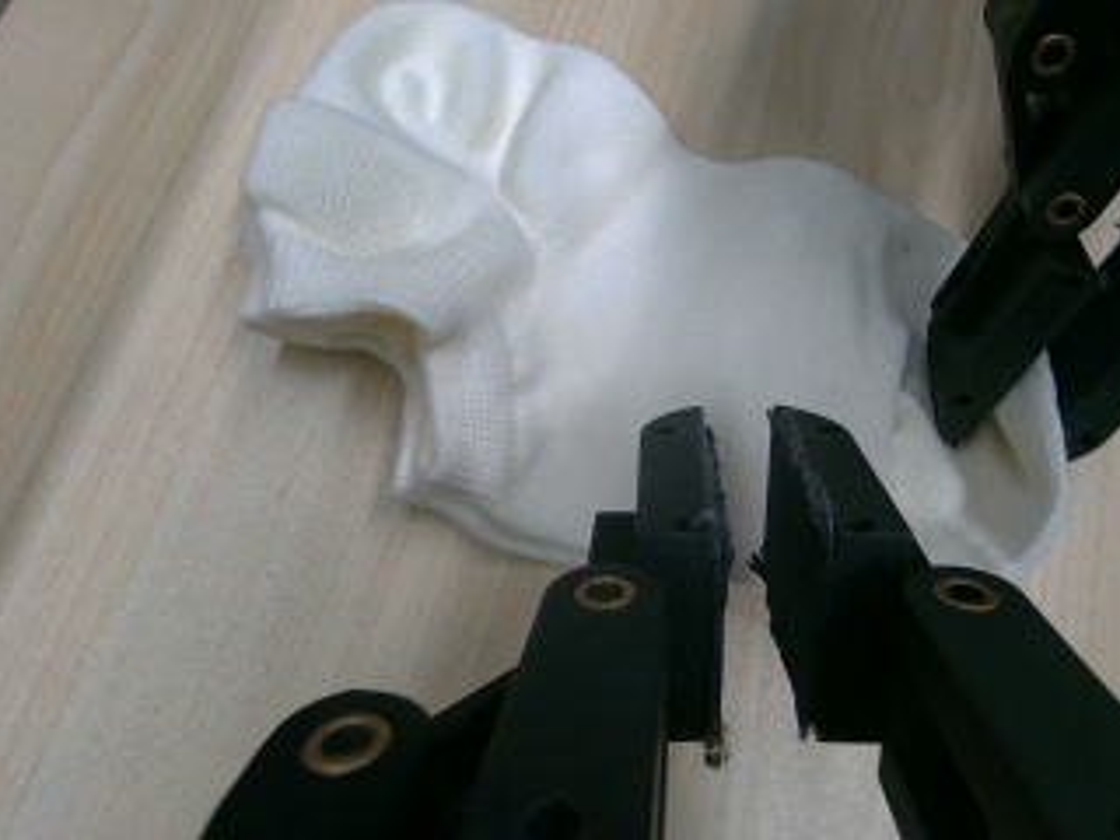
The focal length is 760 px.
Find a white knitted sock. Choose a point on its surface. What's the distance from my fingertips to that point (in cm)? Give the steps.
Where the fingertips would meet: at (736, 470), depth ≈ 11.4 cm
White knitted sock: at (631, 330), depth ≈ 12.3 cm
Ahead = object depth - fingertip depth = 12.3 - 11.4 = 0.9 cm
Right of the fingertips ≈ -1.6 cm
Down from the fingertips ≈ -2.2 cm
Distance = √(ahead² + right² + down²) = √(0.9² + (-1.6)² + (-2.2)²) = 2.9 cm
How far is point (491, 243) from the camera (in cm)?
13.1
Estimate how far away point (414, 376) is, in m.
0.13
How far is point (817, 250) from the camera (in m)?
0.13
